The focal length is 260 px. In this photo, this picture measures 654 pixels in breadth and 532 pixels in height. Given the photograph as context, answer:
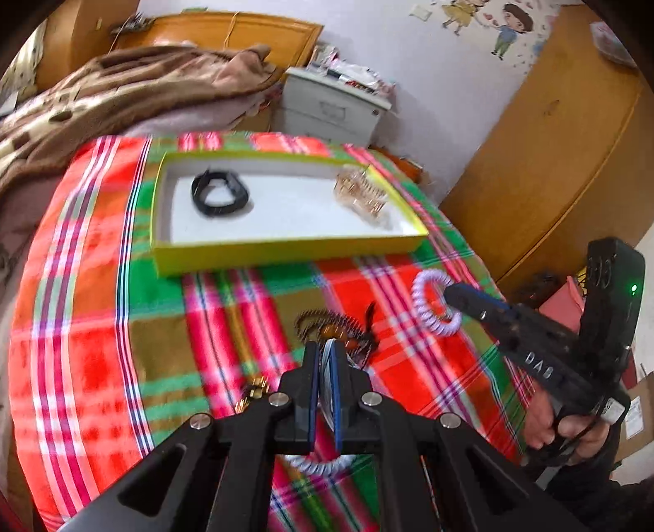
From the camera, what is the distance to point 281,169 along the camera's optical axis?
30.4 centimetres

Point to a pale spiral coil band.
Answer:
(323, 467)

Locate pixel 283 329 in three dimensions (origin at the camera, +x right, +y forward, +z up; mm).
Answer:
(-31, 176, -45)

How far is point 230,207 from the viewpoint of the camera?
222 millimetres

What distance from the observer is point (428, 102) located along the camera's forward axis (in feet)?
3.57

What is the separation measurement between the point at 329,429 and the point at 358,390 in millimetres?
87

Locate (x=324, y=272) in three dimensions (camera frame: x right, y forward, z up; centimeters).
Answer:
(-0.3, 22.7, -0.6)

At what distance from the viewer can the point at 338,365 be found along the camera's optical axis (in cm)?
9.3

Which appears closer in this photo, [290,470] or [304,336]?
[290,470]

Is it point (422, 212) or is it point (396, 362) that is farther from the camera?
point (422, 212)

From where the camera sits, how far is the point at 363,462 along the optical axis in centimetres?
12.9

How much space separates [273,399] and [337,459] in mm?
96

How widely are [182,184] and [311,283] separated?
17.9 centimetres

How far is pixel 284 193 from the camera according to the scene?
0.28 meters

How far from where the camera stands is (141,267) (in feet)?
0.53

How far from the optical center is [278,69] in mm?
773

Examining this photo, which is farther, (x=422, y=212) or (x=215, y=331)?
(x=422, y=212)

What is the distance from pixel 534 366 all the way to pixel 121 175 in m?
0.41
